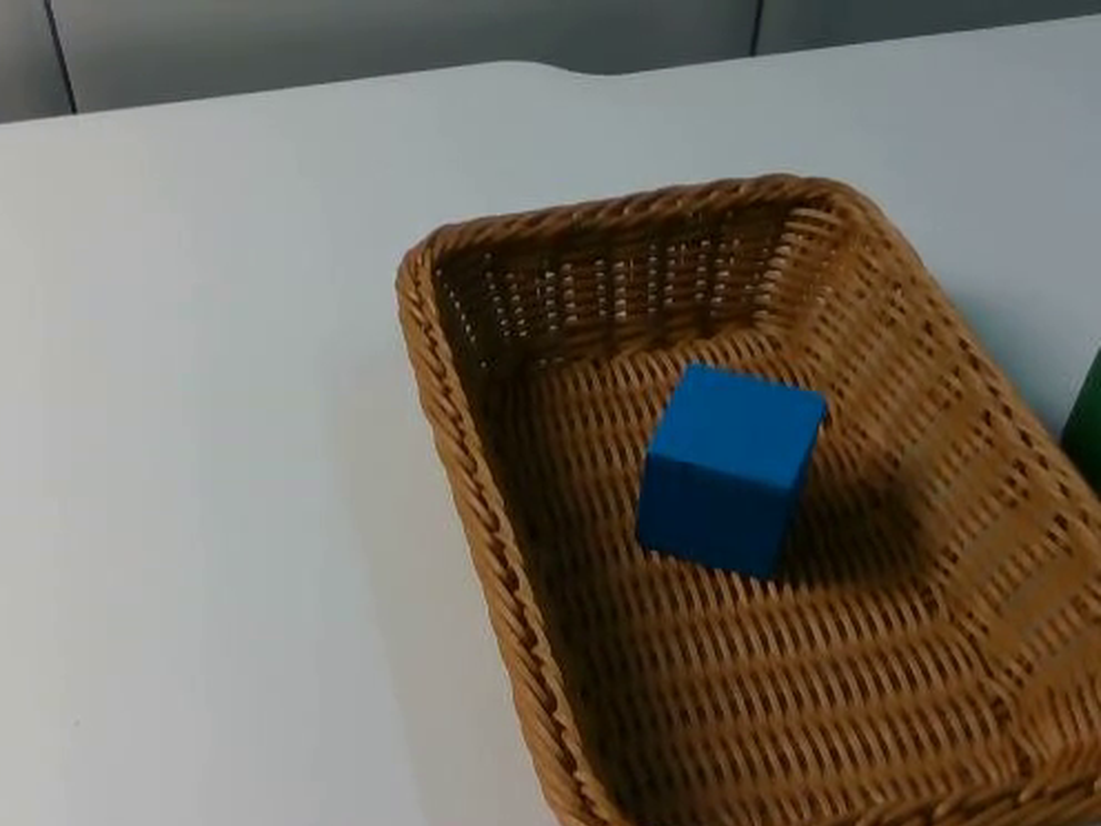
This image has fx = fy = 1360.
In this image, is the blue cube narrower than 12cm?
yes
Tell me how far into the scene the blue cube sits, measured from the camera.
47.1cm
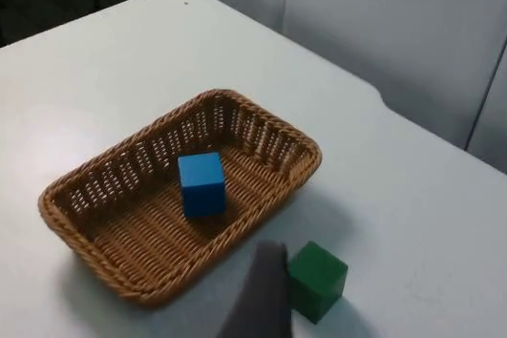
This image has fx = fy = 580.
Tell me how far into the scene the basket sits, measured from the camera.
70.9cm
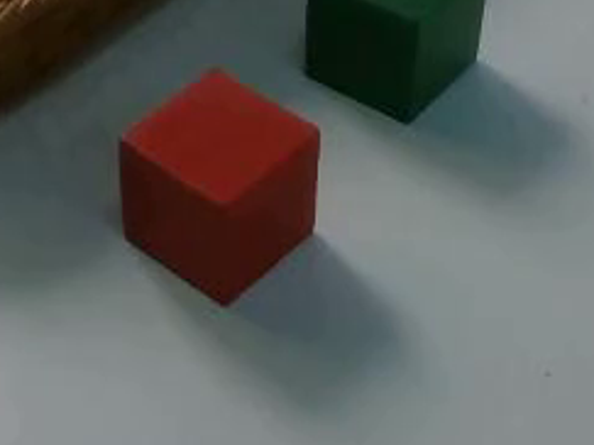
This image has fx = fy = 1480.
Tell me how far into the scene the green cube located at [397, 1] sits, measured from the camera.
54.7cm
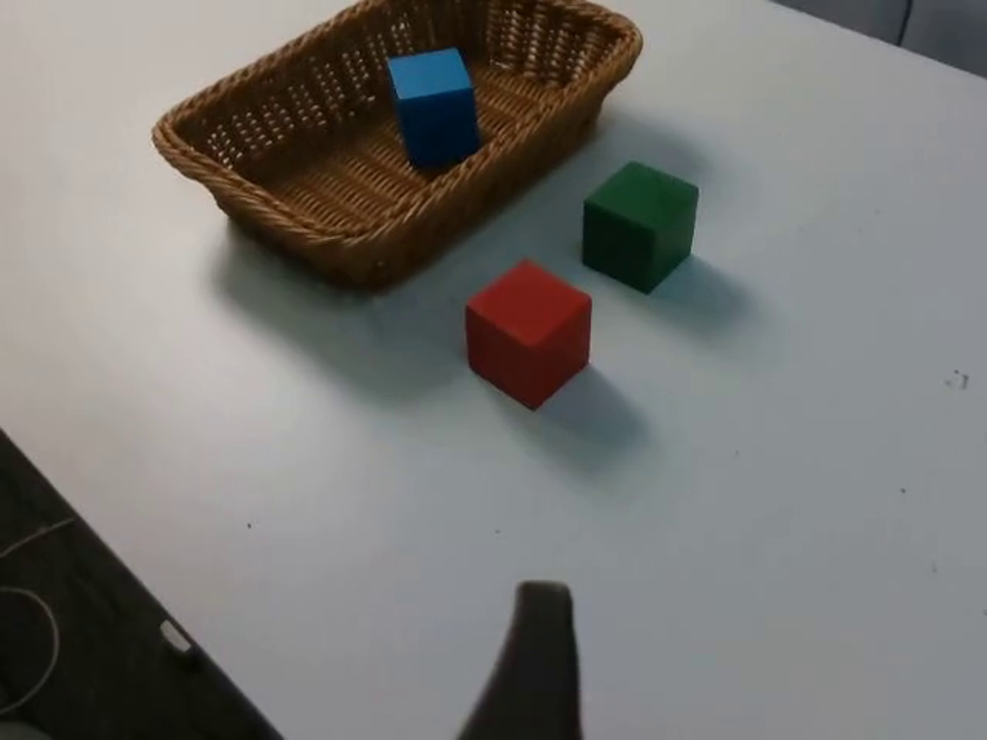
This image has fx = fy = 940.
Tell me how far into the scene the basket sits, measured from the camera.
67.0cm
